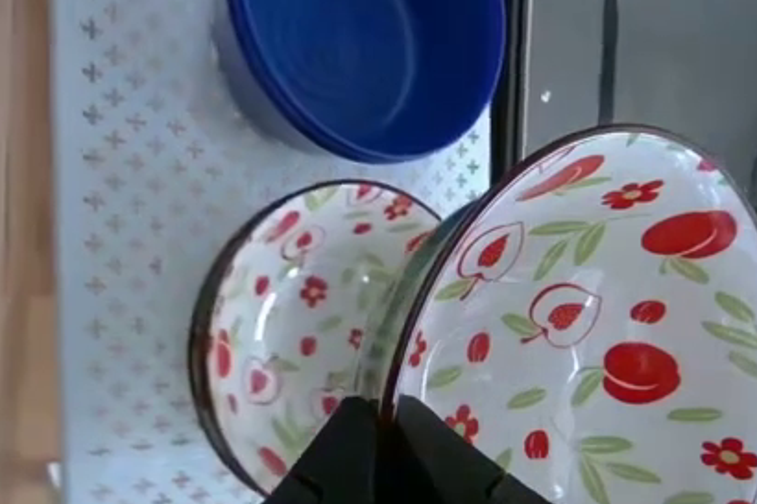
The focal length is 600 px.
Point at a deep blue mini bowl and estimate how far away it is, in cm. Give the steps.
Location: (372, 58)
Opposite edges: (228, 73), (497, 73)
Apparent size = 497 - 228 = 269 px
True size ≈ 11.6 cm
Depth = focal length * true size / apparent size = 600 * 11.6 / 269 = 25.9 cm
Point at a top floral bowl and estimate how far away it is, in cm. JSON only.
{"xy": [580, 335], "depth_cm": 16.7}
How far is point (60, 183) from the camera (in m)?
0.22
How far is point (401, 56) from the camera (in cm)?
27.9
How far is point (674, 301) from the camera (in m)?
0.16
